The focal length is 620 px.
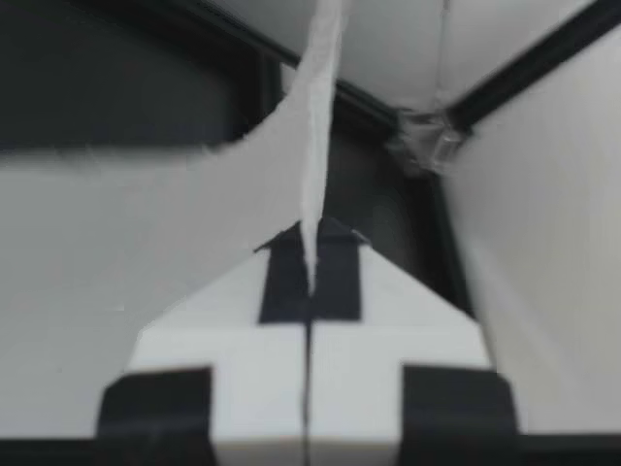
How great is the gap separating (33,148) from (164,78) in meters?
0.11

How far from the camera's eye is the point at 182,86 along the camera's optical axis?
0.40m

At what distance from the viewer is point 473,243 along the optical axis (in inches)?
21.31

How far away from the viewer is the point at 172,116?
0.38 meters

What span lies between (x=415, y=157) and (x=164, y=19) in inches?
9.66

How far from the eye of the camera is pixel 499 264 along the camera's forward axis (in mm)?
525

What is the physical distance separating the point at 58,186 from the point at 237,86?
0.17 metres

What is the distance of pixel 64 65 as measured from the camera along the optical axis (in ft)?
1.13

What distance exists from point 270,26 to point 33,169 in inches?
9.37

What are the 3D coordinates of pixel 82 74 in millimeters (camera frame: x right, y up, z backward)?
(-127, 95, -350)

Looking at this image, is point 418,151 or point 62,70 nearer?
point 62,70

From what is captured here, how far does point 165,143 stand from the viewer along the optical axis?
1.190 feet

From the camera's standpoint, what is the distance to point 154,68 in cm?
39.0

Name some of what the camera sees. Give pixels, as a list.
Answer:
- sheet (147,223)

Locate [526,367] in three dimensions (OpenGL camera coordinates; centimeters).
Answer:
(17.2, -9.9, -48.5)

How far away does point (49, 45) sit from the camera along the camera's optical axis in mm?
345
